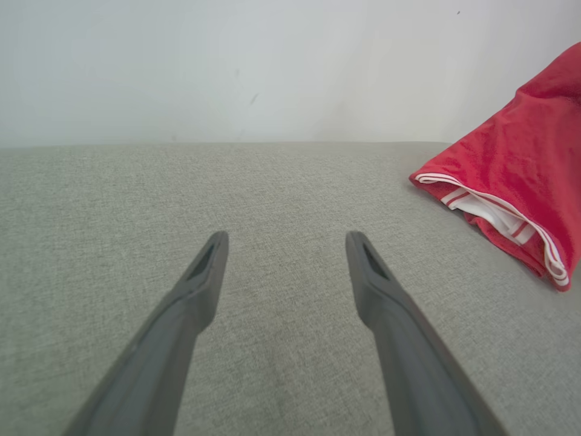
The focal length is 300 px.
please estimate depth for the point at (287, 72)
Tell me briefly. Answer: Looking through the camera, the point at (287, 72) is about 13.8 inches away.
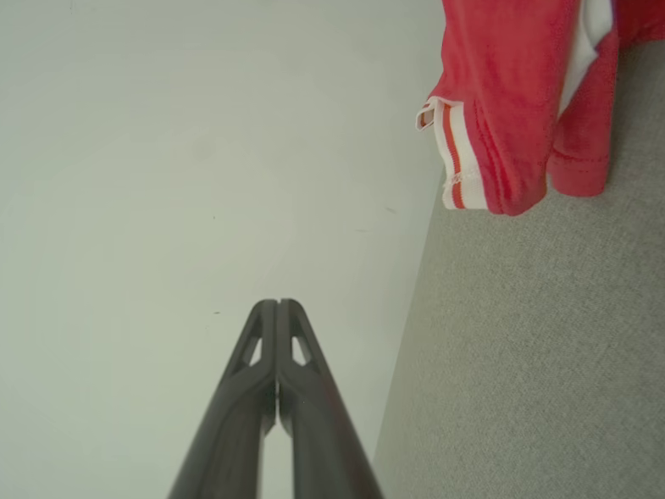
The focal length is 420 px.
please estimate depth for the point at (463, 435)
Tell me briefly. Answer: Looking through the camera, the point at (463, 435) is about 11.5 inches away.
